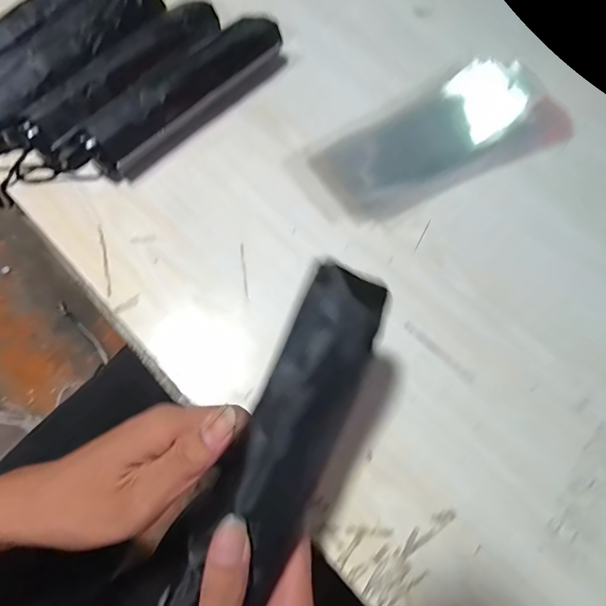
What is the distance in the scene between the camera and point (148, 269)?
386 mm

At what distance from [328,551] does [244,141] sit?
1.269 ft

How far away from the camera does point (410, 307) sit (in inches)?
15.13

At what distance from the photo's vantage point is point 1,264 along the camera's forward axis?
1.186 m

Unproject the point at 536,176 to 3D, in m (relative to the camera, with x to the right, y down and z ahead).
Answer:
(0.247, -0.133, 0.434)

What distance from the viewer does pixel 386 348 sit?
36.5 cm

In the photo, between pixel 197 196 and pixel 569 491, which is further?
pixel 197 196

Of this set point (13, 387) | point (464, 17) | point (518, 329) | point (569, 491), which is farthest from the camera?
point (13, 387)

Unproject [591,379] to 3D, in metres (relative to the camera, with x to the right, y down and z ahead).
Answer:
(0.258, 0.068, 0.369)

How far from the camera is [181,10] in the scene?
44.2cm

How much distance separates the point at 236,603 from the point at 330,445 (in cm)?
9.5

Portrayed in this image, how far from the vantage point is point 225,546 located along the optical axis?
220 mm

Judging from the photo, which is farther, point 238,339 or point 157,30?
point 157,30

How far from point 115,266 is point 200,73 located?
21.2 cm

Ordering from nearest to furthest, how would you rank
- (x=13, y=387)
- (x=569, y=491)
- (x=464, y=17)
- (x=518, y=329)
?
(x=569, y=491) → (x=518, y=329) → (x=464, y=17) → (x=13, y=387)

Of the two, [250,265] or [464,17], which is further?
[464,17]

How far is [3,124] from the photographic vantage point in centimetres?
39.1

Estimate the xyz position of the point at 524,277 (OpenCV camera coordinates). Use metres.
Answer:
(0.219, -0.025, 0.406)

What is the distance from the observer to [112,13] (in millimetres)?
424

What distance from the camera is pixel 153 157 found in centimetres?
41.7

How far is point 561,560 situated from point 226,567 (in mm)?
265

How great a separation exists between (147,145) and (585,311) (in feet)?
1.477

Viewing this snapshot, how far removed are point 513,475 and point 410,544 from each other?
0.341 feet
